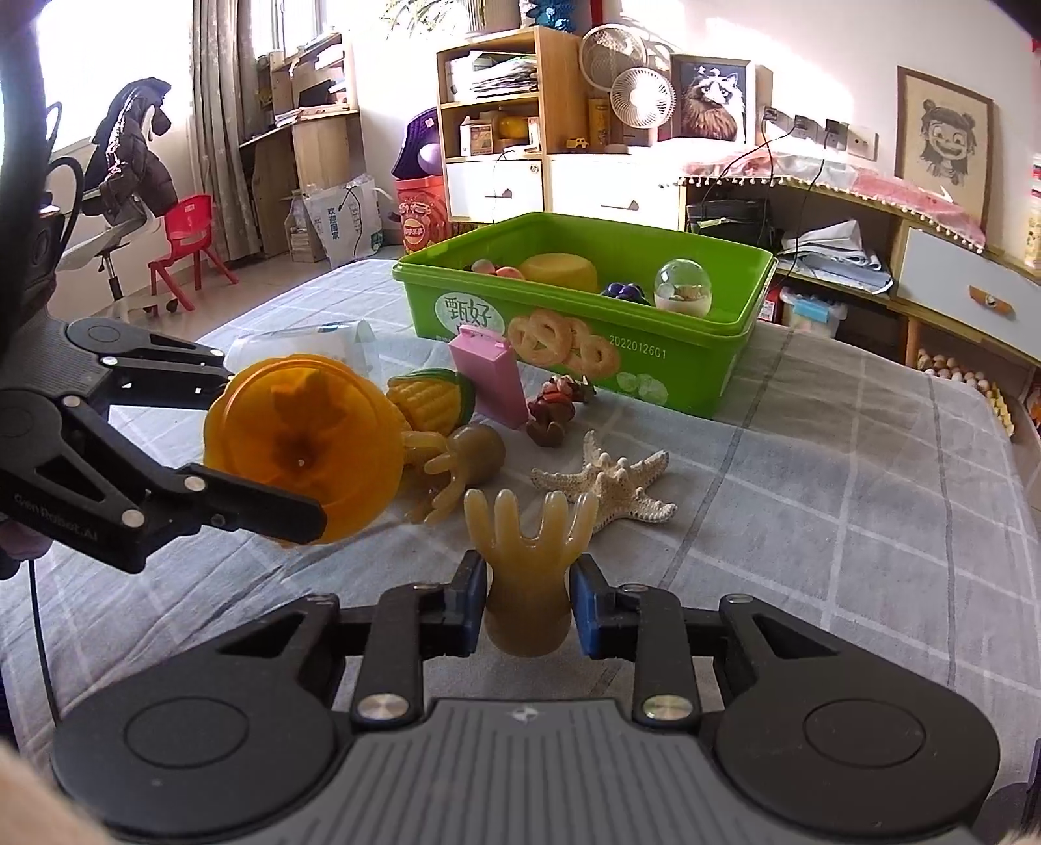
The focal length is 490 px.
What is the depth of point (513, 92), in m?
1.065
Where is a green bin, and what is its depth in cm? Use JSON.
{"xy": [659, 356], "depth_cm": 26.2}
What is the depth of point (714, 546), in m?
0.202
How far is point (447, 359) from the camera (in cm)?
33.2
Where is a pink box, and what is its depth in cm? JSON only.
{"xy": [482, 353], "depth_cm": 25.0}
